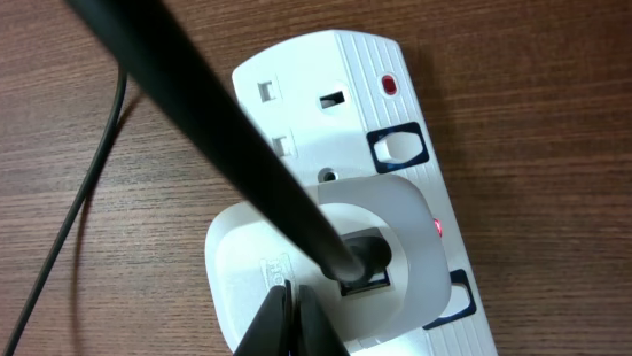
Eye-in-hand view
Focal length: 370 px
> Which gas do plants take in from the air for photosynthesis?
Carbon dioxide
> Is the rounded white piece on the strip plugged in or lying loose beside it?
It appears to be plugged in, sitting on top of the strip.
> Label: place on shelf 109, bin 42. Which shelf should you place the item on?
The item should go on shelf 109.
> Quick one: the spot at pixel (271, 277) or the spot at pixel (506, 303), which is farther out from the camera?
the spot at pixel (506, 303)
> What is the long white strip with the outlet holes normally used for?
It is used to supply electricity to several devices from one place.
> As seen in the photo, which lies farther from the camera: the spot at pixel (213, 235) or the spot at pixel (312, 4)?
the spot at pixel (312, 4)
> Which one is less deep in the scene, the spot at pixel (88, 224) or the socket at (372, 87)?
the socket at (372, 87)
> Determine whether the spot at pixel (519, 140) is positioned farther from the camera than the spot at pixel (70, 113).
no
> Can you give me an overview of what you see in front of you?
I see a white power strip with switches and red indicators lying on a brown wood-grain surface. A rounded white piece sits on it with a black part going into its top, and a thin black cable runs along the left side. Dark pointed tips, probably my gripper, show at the bottom edge.
